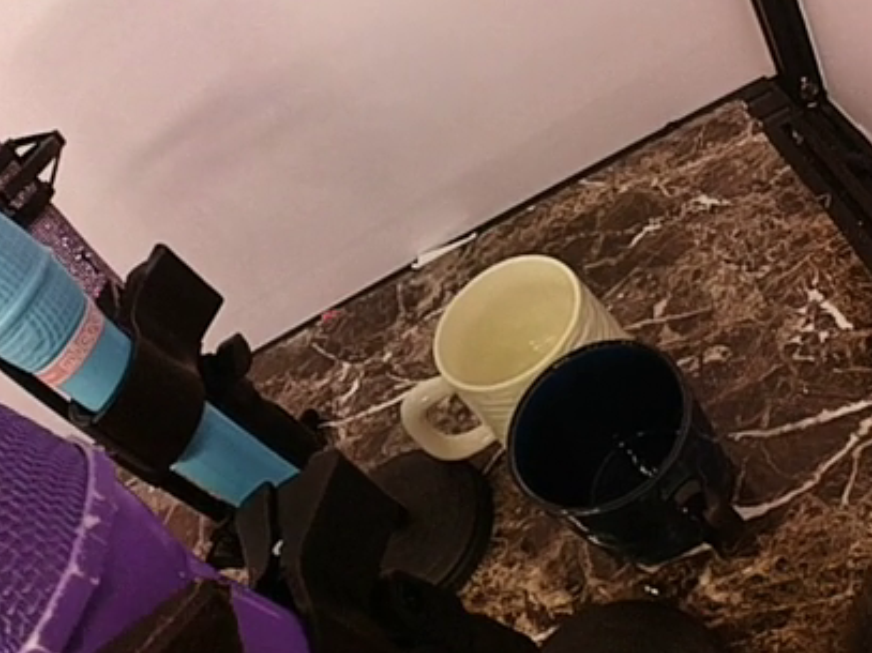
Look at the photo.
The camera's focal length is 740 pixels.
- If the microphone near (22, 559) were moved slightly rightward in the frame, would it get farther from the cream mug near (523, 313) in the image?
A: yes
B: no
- B
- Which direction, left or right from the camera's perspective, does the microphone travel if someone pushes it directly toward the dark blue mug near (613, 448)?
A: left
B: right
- B
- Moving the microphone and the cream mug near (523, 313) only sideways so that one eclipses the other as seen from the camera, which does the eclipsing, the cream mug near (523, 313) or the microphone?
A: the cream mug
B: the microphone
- B
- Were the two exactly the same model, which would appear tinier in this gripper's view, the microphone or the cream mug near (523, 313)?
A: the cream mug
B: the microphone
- A
